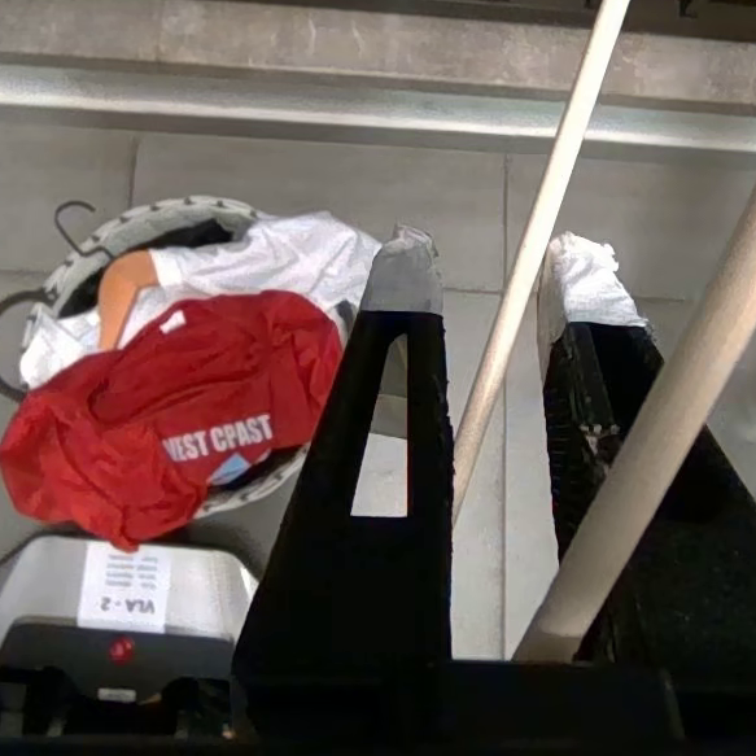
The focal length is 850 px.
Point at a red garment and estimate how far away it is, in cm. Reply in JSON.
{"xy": [204, 397], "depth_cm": 90.2}
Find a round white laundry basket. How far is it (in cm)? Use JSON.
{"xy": [164, 215], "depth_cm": 98.3}
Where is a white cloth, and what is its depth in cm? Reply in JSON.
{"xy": [302, 254], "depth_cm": 95.6}
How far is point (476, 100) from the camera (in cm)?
122.8
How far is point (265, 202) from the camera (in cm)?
132.3
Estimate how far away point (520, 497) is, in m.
1.271
